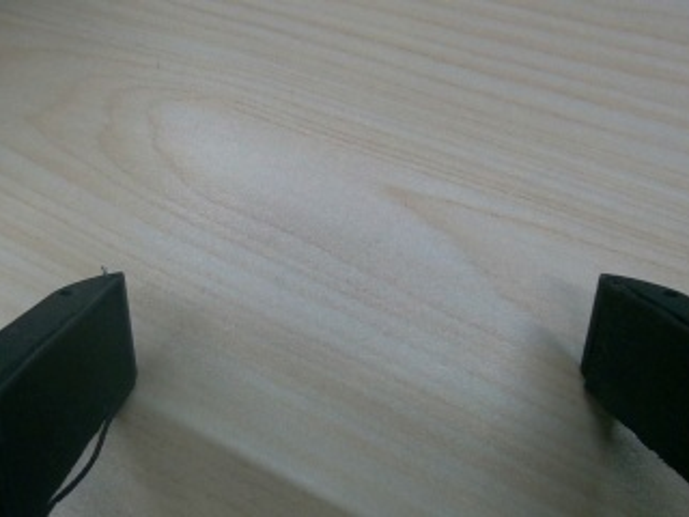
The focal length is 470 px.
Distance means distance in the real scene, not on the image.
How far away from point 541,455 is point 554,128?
0.086 metres

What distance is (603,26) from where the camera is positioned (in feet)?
0.500

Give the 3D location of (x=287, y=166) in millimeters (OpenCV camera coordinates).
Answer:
(-15, -24, 121)

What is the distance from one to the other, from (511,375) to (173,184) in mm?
91

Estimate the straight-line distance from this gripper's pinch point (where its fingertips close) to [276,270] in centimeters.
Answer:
1.9

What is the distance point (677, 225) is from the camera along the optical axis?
119mm

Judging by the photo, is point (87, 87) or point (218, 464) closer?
point (218, 464)

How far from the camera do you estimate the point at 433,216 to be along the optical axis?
0.117 meters

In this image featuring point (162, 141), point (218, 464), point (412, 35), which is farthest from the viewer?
point (412, 35)

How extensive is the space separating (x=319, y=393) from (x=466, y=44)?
114mm

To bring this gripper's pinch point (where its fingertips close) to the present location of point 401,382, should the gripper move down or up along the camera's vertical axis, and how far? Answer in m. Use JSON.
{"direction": "down", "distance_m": 0.019}

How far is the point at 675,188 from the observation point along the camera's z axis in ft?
0.408

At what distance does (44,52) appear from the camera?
13.7 cm

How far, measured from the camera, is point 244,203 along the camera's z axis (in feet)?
0.379

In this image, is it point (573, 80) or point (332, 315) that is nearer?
point (332, 315)

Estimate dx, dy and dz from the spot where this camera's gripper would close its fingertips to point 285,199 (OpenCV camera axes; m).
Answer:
(-0.017, -0.021, 0.004)

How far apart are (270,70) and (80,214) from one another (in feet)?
0.220

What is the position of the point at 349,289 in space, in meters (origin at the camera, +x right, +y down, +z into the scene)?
(0.001, 0.007, 0.106)

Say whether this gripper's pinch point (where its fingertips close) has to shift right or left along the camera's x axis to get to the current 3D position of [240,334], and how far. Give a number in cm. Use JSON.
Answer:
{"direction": "left", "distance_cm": 2.4}

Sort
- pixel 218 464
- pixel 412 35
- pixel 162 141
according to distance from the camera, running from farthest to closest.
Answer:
1. pixel 412 35
2. pixel 162 141
3. pixel 218 464

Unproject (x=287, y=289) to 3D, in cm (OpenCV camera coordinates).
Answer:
(-1.3, 0.7, 10.6)

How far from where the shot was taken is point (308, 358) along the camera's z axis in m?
0.099

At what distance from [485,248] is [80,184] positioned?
4.03 inches

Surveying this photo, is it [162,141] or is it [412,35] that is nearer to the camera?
[162,141]

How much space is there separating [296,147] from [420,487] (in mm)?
85

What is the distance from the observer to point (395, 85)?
0.136 m

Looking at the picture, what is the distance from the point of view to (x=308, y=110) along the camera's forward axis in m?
0.130
